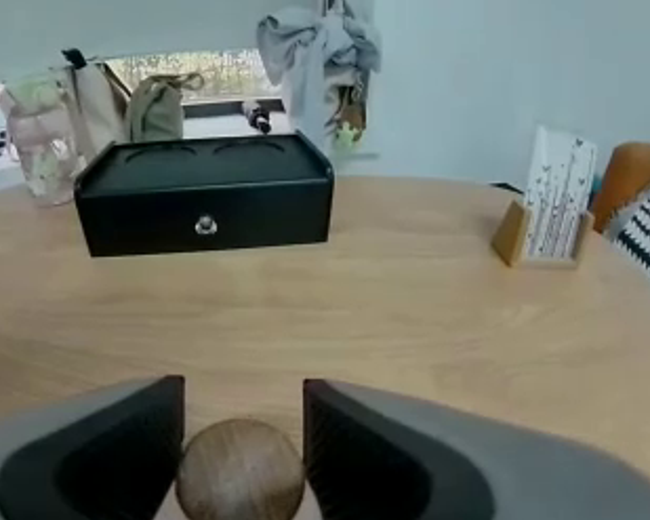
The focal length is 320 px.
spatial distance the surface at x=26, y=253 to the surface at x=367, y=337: 0.347 m
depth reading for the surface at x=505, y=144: 1.406 m
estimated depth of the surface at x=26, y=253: 0.243 m
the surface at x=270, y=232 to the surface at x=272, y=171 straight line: 0.060 m
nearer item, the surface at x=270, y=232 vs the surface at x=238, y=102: the surface at x=270, y=232
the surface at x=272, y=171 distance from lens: 0.298 m
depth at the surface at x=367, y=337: 0.238 m
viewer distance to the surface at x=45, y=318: 0.190 m
